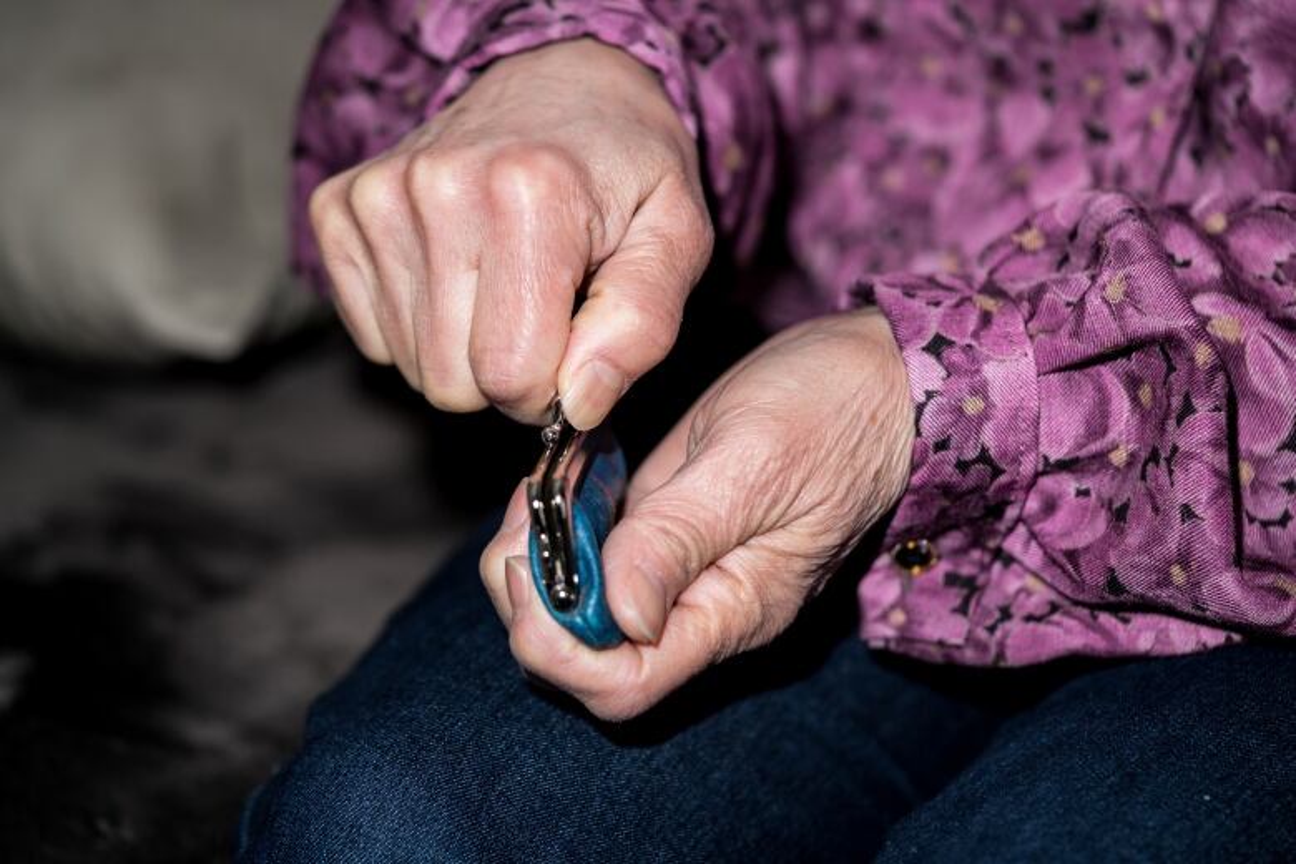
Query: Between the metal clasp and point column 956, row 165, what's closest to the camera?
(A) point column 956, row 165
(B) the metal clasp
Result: B
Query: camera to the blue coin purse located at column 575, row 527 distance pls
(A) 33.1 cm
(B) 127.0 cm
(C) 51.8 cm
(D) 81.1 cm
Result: C
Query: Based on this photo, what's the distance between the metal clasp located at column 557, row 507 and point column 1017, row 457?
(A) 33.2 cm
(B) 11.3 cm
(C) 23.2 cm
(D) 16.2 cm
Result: D
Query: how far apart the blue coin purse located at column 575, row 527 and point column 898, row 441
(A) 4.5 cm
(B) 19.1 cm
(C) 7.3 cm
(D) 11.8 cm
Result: D
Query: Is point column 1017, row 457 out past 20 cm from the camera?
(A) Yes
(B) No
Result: A
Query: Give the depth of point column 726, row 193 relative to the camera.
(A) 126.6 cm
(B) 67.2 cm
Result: B
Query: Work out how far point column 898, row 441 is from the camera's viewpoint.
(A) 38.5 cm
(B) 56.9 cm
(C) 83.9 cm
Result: B
